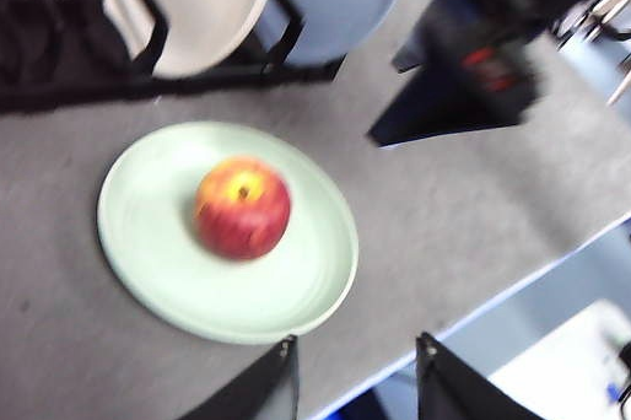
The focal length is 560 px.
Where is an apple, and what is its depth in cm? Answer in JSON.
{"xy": [243, 202], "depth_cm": 39.3}
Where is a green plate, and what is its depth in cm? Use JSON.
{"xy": [276, 295], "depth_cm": 43.7}
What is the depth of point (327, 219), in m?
0.493
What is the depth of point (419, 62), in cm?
31.3
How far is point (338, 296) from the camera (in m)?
0.441
